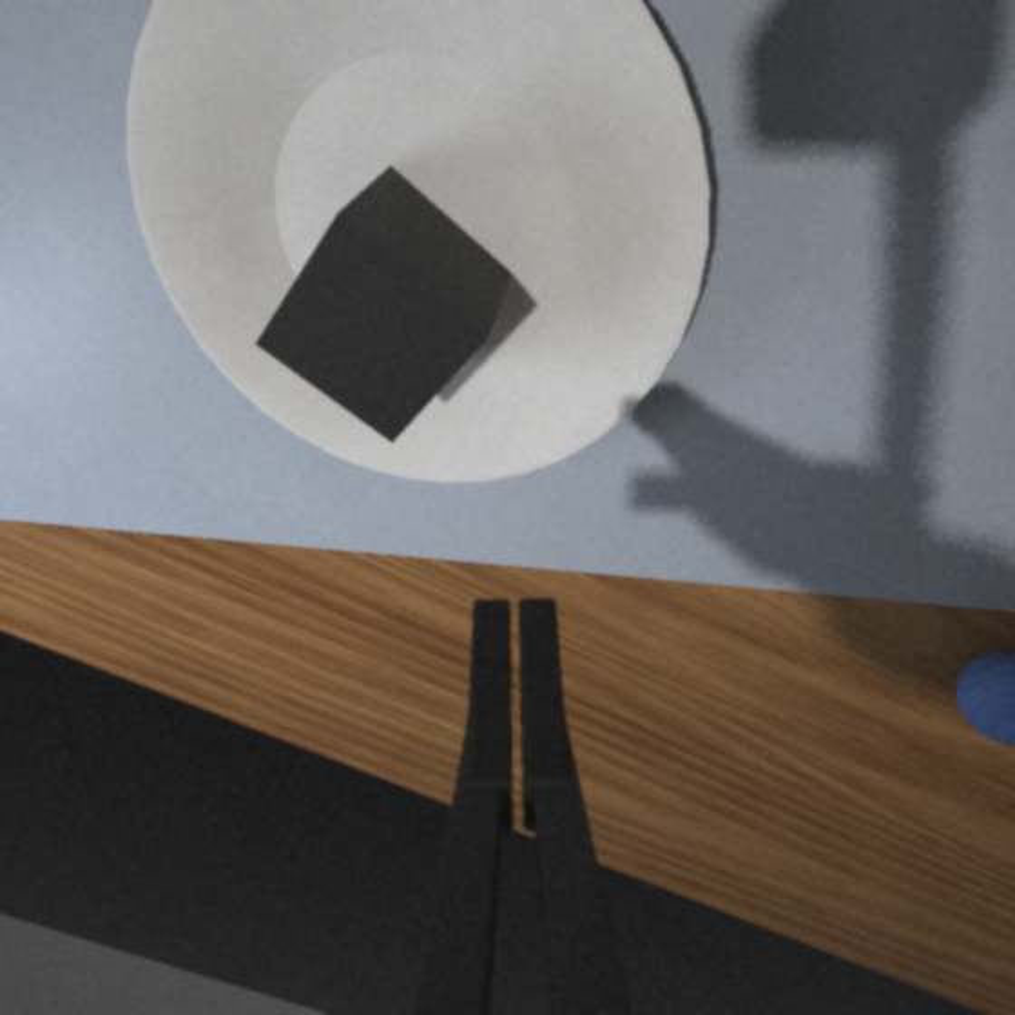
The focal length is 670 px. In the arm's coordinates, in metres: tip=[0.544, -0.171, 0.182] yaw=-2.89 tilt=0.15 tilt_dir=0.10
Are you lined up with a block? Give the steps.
Block: pixel (386, 305)
Going straight down, the gripper lands at: (568, 308)
Gap right in the image ≈ -0.051 m
Gap up in the image ≈ 0.021 m
Image right, in the arm's axes = (cos(yaw), sin(yaw)) = (cos(-2.89), sin(-2.89)) = (-0.969, -0.249)
Image up, in the arm's axes = (-sin(yaw), cos(yaw)) = (0.249, -0.969)
Move = gap right × image right + gap up × image up = -0.051 × (-0.969, -0.249) + 0.021 × (0.249, -0.969) = (0.055, -0.008) m
New position = tip + move = (0.544, -0.171) + (0.055, -0.008) = (0.599, -0.179) m
Length of the move = √(0.055² + (-0.008)²) = 0.056 m
Lined up (within 0.02 m)? 0.056 ≥ 0.02, so no
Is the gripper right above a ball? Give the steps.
Ball: pixel (990, 695)
Going straight down, the gripper lands at: (568, 308)
Gap right in the image ≈ 0.205 m
Gap up in the image ≈ -0.169 m
Image right, in the arm's axes = (cos(yaw), sin(yaw)) = (cos(-2.89), sin(-2.89)) = (-0.969, -0.249)
Image up, in the arm's axes = (-sin(yaw), cos(yaw)) = (0.249, -0.969)
Move = gap right × image right + gap up × image up = 0.205 × (-0.969, -0.249) + (-0.169) × (0.249, -0.969) = (-0.241, 0.113) m
New position = tip + move = (0.544, -0.171) + (-0.241, 0.113) = (0.303, -0.058) m
Length of the move = √((-0.241)² + 0.113²) = 0.266 m
Lined up (within 0.02 m)? 0.266 ≥ 0.02, so no
